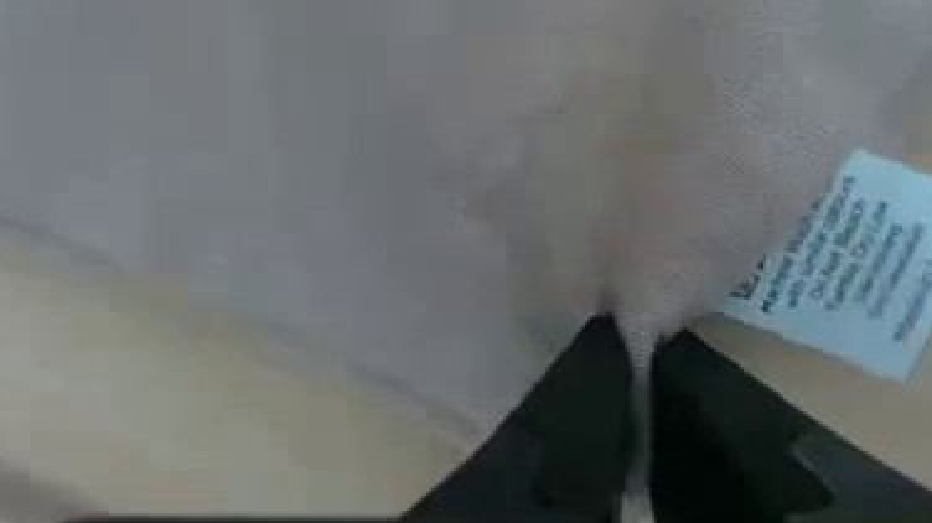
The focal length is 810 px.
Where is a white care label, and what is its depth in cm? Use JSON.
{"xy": [851, 288], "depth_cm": 11.2}
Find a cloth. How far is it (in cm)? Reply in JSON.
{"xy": [415, 40], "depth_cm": 10.3}
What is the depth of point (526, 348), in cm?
11.3
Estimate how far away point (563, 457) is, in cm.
6.6
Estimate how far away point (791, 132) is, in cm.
10.6
